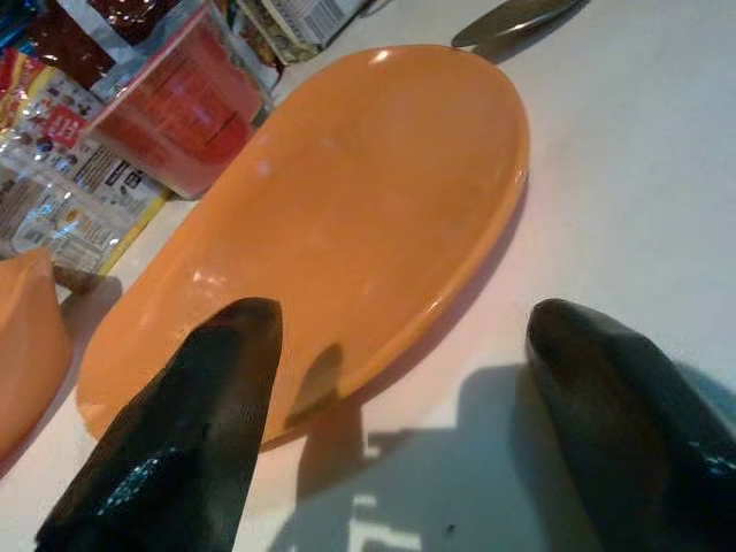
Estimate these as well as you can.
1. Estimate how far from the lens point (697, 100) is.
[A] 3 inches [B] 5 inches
B
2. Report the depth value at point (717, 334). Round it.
3 inches
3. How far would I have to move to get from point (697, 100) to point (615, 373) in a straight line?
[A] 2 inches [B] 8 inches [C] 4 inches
C
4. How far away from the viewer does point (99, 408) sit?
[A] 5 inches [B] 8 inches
B
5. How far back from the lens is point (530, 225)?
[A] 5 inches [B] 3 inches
A
